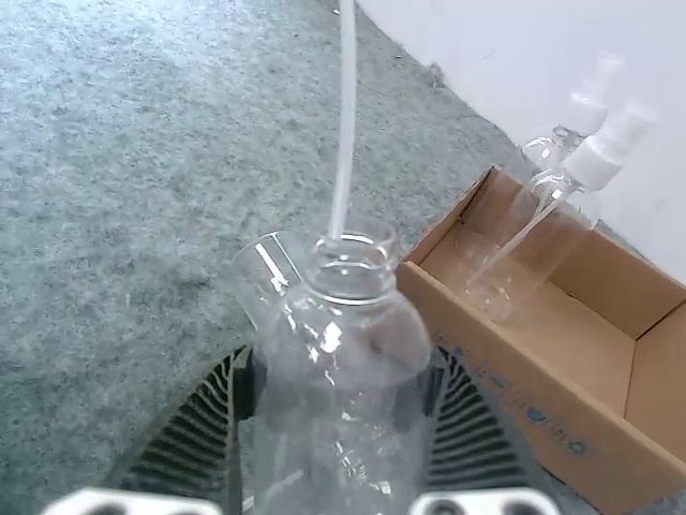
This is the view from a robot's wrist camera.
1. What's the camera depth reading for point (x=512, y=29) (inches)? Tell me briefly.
17.3 in from the camera.
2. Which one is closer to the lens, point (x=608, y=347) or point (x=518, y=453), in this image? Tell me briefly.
The closer one is point (x=518, y=453).
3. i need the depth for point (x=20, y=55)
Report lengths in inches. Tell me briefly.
12.4 in, roughly.
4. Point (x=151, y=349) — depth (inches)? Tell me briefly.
That's 8.5 in.
